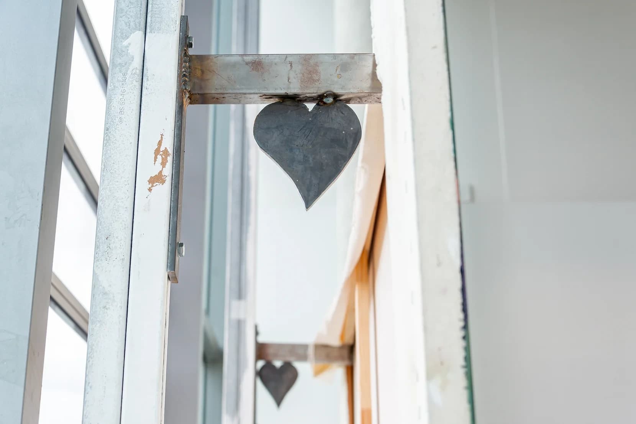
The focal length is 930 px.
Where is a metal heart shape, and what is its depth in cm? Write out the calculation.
Pixel: (308, 142)
Edge pixels: (256, 116), (348, 162)
Span in the image = sqrt((348 - 256)**2 + (162 - 116)**2) = 103 px
Actual span ~ 11.0 cm
Depth = focal length * actual span / span in the image = 930 * 11.0 / 103 = 99.3 cm
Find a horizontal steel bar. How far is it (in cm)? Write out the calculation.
Pixel: (282, 78)
Edge pixels: (190, 78), (377, 78)
Span in the image = 377 - 190 = 187 px
Actual span ~ 20.1 cm
Depth = focal length * actual span / span in the image = 930 * 20.1 / 187 = 100.0 cm
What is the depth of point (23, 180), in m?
0.855
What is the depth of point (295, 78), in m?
0.995
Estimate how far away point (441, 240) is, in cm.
76.3
